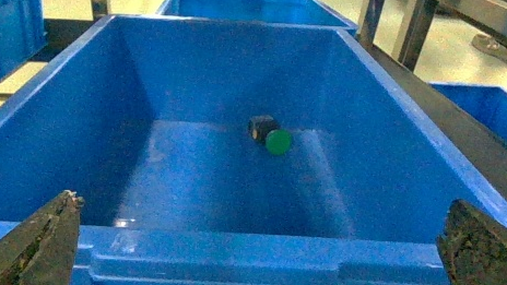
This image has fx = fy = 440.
Left of the end effector or right of it, where's the blue bin seen at (210, 218)? Answer in JSON.
Answer:
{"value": "left"}
How far past the fingertips, in the pointing direction, is the blue bin seen at (210, 218)? (in millimeters) A rough figure will do. Answer in JSON.
Answer:
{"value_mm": 307}
In the wrist-mounted camera's picture, how far above or below the tool's aim does the blue bin seen at (210, 218) appear? (in millimeters) A rough figure will do. Answer in JSON. Positive means down.
Answer:
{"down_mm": 295}
